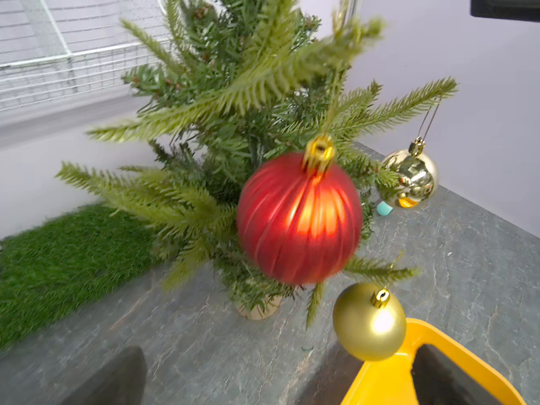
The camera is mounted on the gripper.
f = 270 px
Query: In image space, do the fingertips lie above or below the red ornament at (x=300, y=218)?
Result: below
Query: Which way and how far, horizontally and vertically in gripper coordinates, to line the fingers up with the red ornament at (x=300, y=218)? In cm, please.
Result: 0.9 cm right; 4.3 cm up
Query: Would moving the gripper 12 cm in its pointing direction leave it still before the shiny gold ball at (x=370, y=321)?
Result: no
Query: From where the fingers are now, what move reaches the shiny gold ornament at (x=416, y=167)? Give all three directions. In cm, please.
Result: 13.9 cm right; 0.1 cm up; 18.9 cm forward
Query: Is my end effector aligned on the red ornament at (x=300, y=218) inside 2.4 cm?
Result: no
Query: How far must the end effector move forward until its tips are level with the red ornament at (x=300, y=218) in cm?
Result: about 1.8 cm
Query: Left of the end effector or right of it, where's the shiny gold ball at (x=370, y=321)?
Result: right
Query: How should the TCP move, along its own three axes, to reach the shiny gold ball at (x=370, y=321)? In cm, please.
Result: 6.9 cm right; 6.6 cm down; 7.6 cm forward
